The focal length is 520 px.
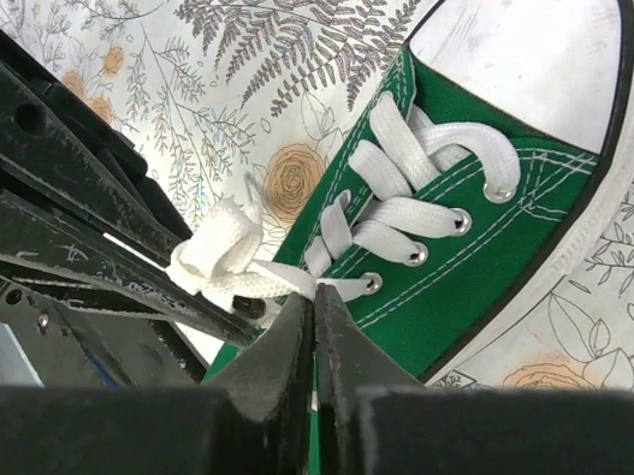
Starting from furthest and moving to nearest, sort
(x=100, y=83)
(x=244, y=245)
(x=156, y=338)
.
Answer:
(x=100, y=83) > (x=156, y=338) > (x=244, y=245)

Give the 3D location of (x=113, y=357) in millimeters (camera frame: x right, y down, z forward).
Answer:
(-133, 79, 340)

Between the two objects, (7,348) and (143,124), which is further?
(7,348)

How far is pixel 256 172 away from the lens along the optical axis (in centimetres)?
26.7

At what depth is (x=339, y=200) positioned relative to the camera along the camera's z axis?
17.0 centimetres

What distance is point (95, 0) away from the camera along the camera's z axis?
35.0 centimetres

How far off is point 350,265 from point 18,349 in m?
0.353

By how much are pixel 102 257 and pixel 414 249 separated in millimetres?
93

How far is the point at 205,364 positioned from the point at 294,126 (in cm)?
14.1

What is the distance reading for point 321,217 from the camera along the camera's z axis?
0.172 metres

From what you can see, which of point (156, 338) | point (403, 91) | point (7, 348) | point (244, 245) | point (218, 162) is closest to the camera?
point (244, 245)

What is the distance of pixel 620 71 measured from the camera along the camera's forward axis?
0.470ft

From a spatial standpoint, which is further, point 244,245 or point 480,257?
point 480,257

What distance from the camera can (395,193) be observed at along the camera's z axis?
0.549 feet

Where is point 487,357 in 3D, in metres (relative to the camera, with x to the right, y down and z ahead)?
(0.066, 0.046, 0.201)

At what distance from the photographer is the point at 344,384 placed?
7.9cm

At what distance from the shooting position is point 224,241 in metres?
0.128

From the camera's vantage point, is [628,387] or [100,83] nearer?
[628,387]

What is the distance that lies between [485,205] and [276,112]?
13.3 cm

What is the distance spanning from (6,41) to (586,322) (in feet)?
0.694

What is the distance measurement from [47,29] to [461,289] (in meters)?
0.372

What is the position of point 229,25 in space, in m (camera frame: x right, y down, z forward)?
(-0.047, -0.114, 0.277)

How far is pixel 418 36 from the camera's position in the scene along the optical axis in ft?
0.568
